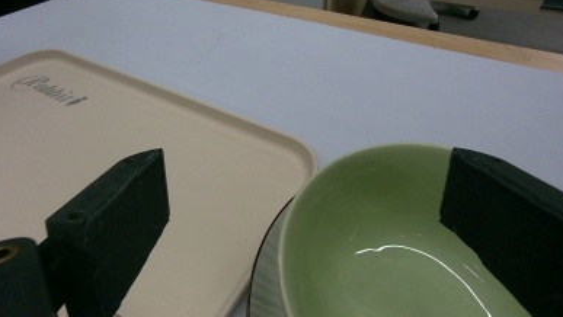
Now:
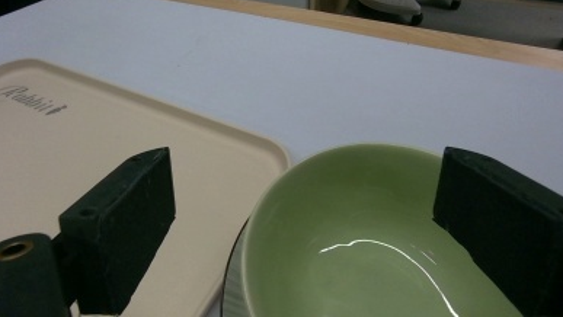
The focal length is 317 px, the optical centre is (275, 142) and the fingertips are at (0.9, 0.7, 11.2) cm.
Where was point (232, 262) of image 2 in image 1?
[258, 264]
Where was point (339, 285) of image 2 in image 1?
[370, 293]
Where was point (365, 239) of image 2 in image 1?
[397, 244]
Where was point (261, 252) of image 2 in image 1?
[294, 254]
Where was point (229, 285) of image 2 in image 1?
[256, 288]
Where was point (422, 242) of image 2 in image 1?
[461, 250]
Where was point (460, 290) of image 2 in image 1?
[498, 303]
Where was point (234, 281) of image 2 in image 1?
[262, 284]
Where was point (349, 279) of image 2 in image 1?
[381, 287]
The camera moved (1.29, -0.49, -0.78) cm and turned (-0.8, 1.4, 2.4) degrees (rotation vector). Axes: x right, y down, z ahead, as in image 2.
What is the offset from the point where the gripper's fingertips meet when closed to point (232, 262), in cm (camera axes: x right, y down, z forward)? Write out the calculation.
In image 1: (258, 264)
Lens distortion: small
With the camera's turn undone = (258, 264) rotated by (0.8, -1.4, -2.4) degrees = (255, 260)
Parallax in x = 255 − 232 = 23 px
Pixels from centre = 255 − 275 = -20 px
Depth = (focal length × move right − pixels from centre × move ahead) / parallax = (317 × 1.29 − (-20) × (-0.78)) / 23 = (408.93 − 15.6) / 23 = 393.33 / 23 = 17.1 cm
Right of the camera = (x − centre x) × depth / focal length = (232 − 275) × 17.1 / 317 = -2.3 cm
Down from the camera = (y − centre y) × depth / focal length = (262 − 142) × 17.1 / 317 = 6.5 cm
From the fingertips = (right, down, depth) − fingertips = (-2.3, 6.5, 17.1) − (0.9, 0.7, 11.2) = (-3.2, 5.8, 5.9) cm
Would closing now pinch that exact spot? no
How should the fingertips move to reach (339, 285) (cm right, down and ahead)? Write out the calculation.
In image 1: (370, 293)
Lens distortion: small
With the camera's turn undone = (370, 293) rotated by (0.8, -1.4, -2.4) degrees = (367, 283)
Parallax in x = 367 − 339 = 28 px
Pixels from centre = 367 − 275 = 92 px
Depth = (focal length × move right − pixels from centre × move ahead) / parallax = (317 × 1.29 − 92 × (-0.78)) / 28 = (408.93 − (-71.76)) / 28 = 480.69 / 28 = 17.2 cm
Right of the camera = (x − centre x) × depth / focal length = (339 − 275) × 17.2 / 317 = 3.5 cm
Down from the camera = (y − centre y) × depth / focal length = (285 − 142) × 17.2 / 317 = 7.8 cm
From the fingertips = (right, down, depth) − fingertips = (3.5, 7.8, 17.2) − (0.9, 0.7, 11.2) = (2.6, 7.1, 6.0) cm
Would closing now pinch that exact spot? no
